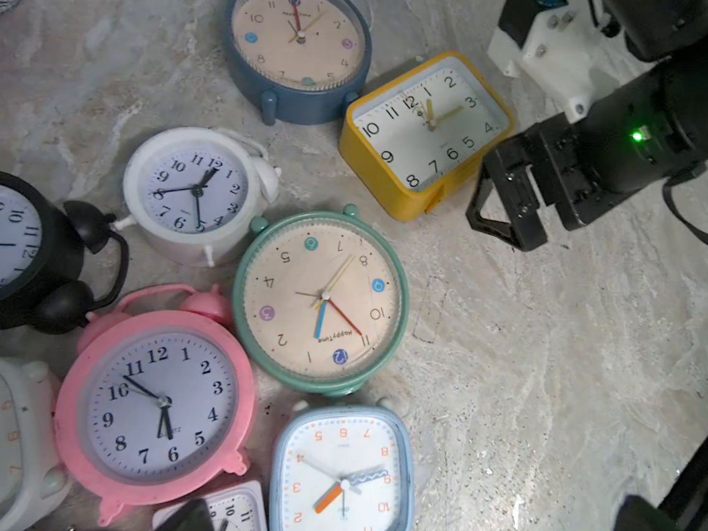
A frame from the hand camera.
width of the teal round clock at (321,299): 12.1 centimetres
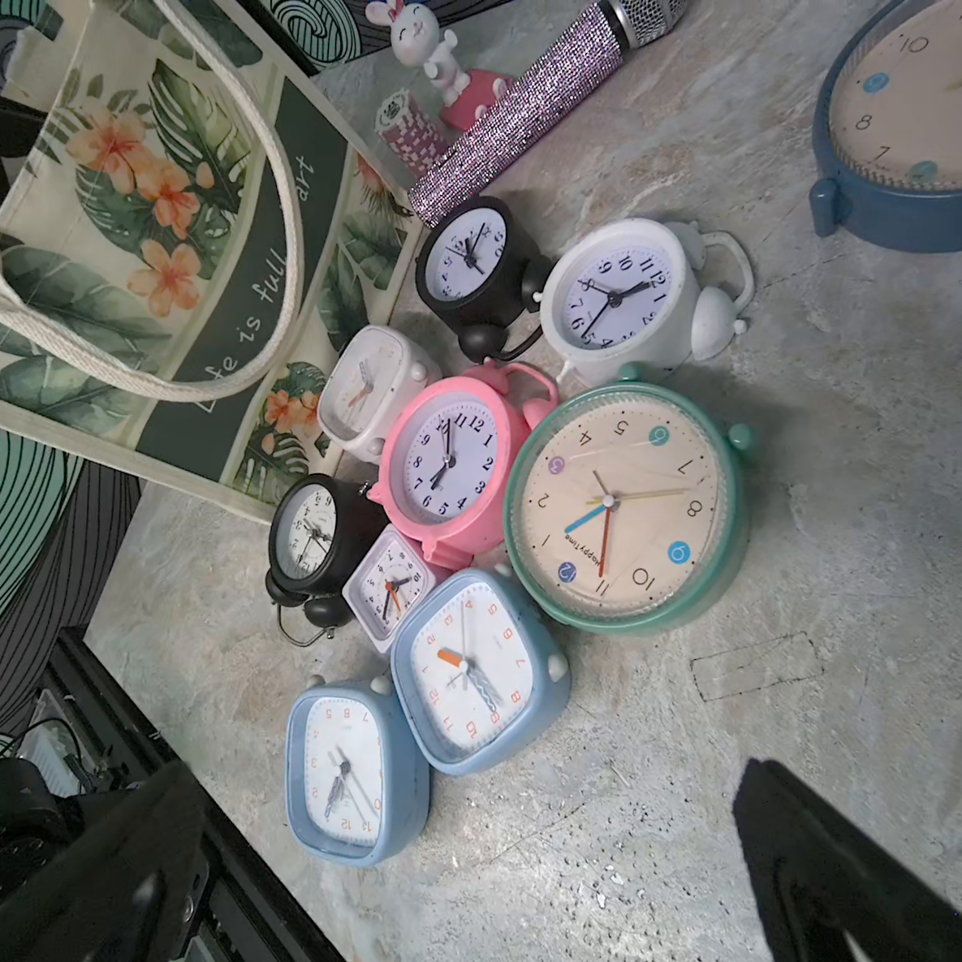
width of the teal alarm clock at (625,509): 12.5 centimetres
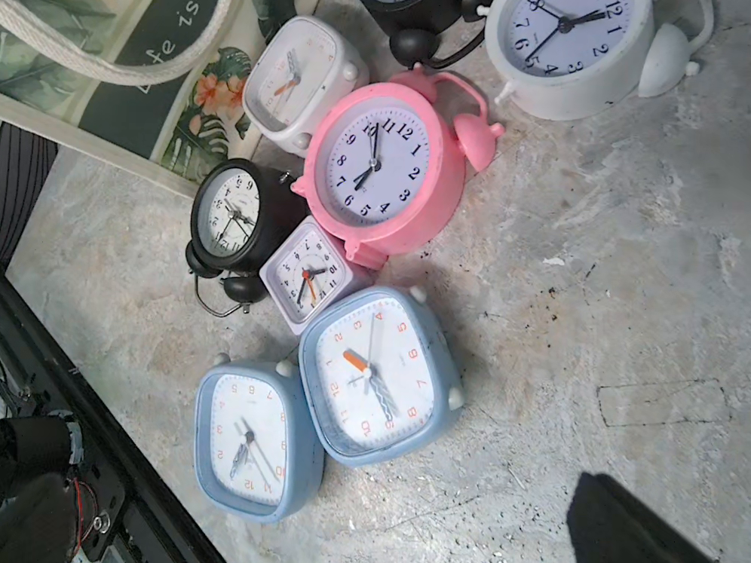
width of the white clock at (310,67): 9.1 centimetres
